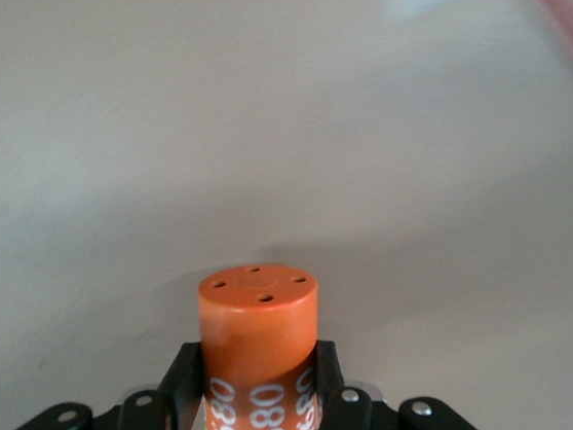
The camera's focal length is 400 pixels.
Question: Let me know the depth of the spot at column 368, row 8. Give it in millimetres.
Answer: 176 millimetres

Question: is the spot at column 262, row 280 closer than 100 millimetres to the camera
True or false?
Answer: false

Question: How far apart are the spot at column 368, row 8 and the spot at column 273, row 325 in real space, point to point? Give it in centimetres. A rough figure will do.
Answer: 14 centimetres

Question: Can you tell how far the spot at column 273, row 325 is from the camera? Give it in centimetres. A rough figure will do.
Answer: 13 centimetres

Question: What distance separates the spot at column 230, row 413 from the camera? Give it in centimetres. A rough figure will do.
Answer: 14 centimetres

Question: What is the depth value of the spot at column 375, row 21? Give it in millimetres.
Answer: 177 millimetres

